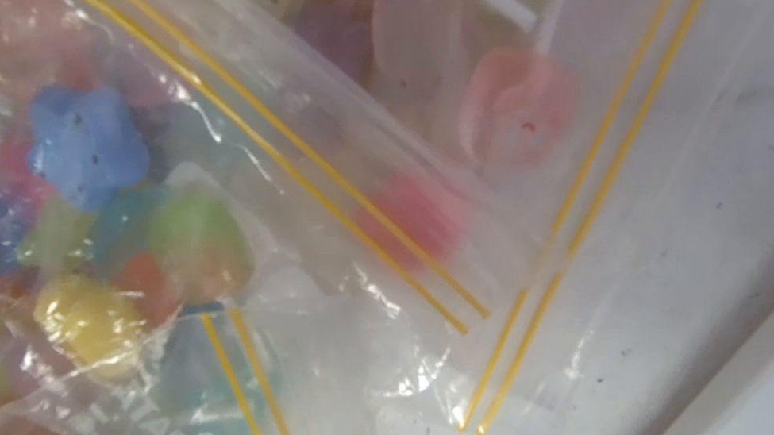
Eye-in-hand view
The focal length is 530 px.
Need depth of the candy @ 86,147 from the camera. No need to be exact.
10 cm.
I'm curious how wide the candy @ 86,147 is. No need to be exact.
2 cm.
